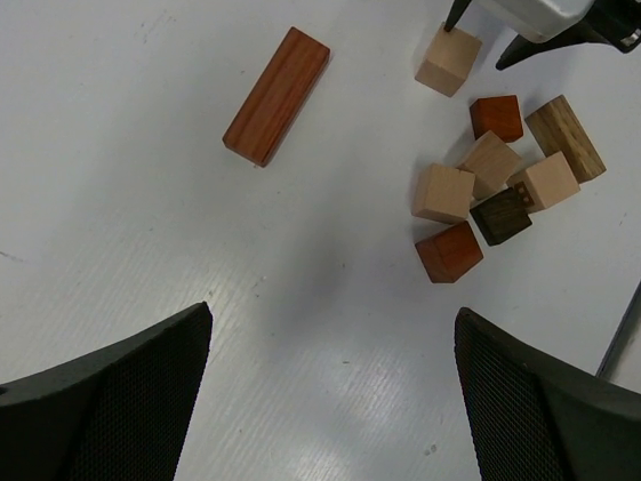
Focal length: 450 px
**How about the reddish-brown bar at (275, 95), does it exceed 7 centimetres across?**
No.

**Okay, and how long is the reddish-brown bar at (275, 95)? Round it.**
Around 9 centimetres, longest side.

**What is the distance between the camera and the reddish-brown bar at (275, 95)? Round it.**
Somewhere near 28 centimetres.

